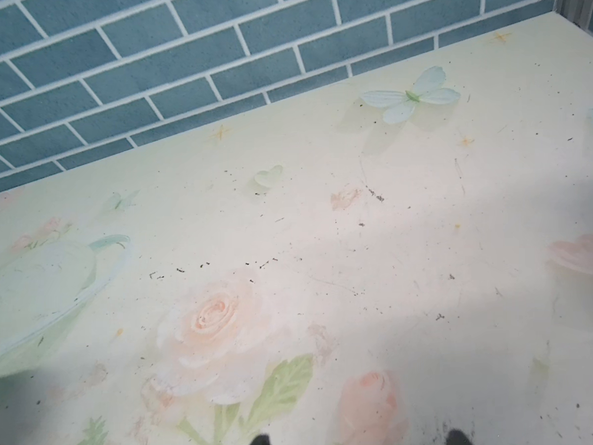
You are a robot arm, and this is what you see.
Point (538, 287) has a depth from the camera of 205 mm.
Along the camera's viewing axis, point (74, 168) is 615 mm out.
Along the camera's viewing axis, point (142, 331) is 309 mm out.
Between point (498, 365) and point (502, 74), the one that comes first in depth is point (498, 365).
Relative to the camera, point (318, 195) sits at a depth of 345 mm.
